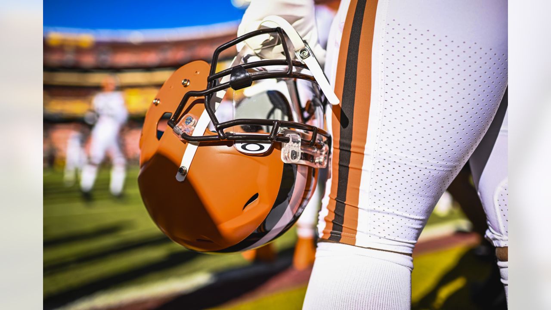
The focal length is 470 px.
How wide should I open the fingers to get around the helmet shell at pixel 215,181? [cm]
24.3 cm.
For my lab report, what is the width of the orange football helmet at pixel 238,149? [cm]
24.9 cm.
